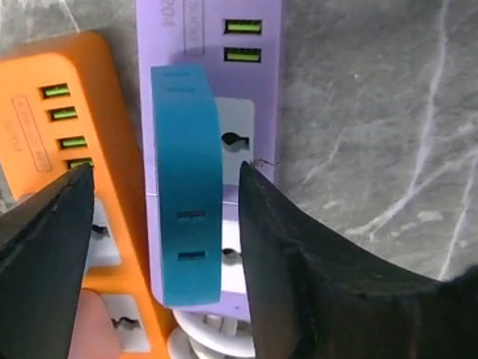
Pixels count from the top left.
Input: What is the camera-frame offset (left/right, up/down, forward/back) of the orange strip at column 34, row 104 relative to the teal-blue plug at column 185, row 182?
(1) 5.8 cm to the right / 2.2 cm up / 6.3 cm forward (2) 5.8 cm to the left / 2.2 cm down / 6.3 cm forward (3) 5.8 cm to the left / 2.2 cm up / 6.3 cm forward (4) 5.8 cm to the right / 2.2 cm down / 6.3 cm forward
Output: 3
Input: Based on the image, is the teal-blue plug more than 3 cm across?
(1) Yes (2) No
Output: 2
